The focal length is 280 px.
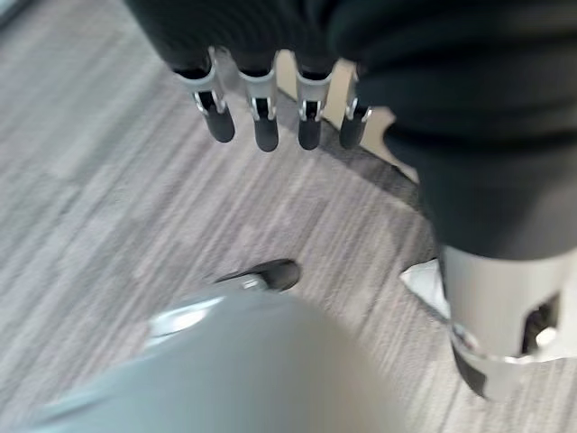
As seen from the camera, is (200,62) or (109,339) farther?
(109,339)

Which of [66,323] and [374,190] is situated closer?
[66,323]

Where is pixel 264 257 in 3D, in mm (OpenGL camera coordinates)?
(-60, -50, -562)

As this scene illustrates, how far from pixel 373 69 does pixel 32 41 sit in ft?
2.556

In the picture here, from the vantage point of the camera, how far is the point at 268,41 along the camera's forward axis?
0.073 meters

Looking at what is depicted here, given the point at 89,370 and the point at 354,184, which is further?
the point at 354,184

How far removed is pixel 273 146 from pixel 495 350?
15.4 cm

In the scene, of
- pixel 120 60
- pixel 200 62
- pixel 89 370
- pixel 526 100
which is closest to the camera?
pixel 526 100

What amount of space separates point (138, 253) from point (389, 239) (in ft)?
1.673

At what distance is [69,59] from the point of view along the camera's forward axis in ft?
1.775

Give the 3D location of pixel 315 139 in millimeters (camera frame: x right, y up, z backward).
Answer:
(13, 61, -185)

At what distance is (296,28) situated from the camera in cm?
6.7

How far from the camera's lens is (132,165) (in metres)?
0.536

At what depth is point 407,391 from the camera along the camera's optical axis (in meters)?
0.593

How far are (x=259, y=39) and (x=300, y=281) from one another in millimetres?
520

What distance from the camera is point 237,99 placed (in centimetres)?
59.8

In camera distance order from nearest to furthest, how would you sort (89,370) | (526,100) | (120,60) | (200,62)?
(526,100)
(200,62)
(89,370)
(120,60)

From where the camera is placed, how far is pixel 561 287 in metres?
0.080

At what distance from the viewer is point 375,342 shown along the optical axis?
1.935 ft

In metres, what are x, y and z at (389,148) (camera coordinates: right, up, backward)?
(0.024, 0.021, -0.071)

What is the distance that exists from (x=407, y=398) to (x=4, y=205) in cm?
85.0

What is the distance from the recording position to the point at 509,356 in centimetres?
10.6

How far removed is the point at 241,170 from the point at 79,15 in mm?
443
